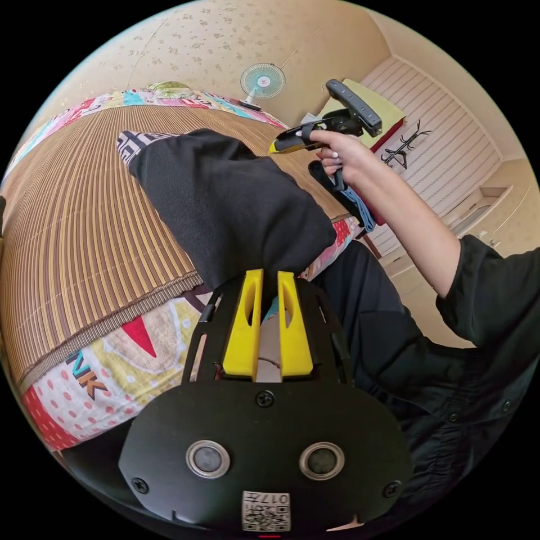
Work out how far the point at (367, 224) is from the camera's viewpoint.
67.4 cm
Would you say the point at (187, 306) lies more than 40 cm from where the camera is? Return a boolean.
false
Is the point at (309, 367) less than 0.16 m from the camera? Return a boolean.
true
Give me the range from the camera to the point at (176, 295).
16.1 cm
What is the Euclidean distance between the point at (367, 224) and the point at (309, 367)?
81.2 cm
